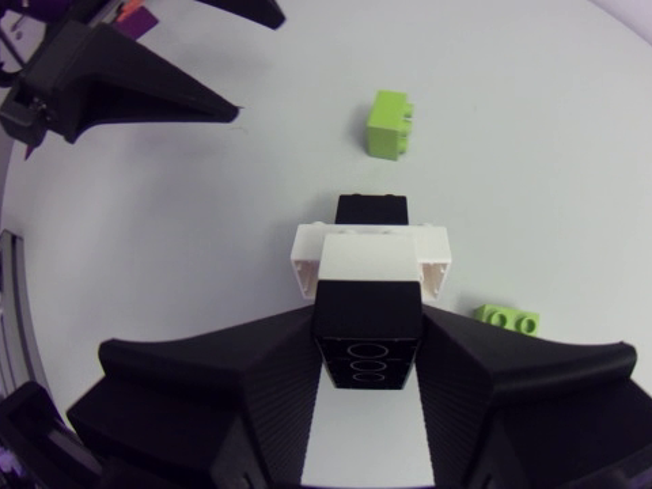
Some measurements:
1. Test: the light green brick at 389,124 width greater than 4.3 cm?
no
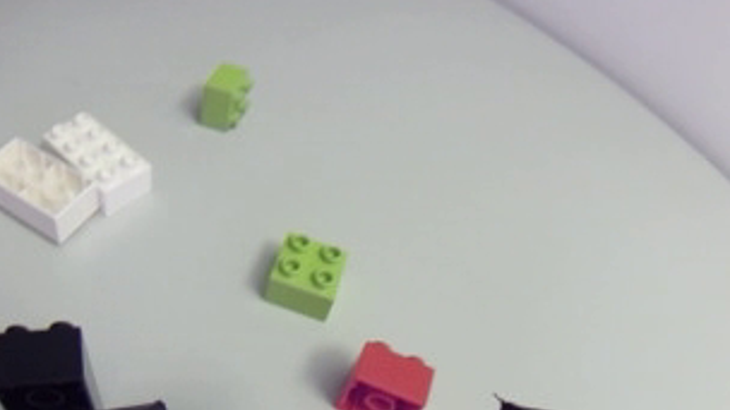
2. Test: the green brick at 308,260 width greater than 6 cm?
no
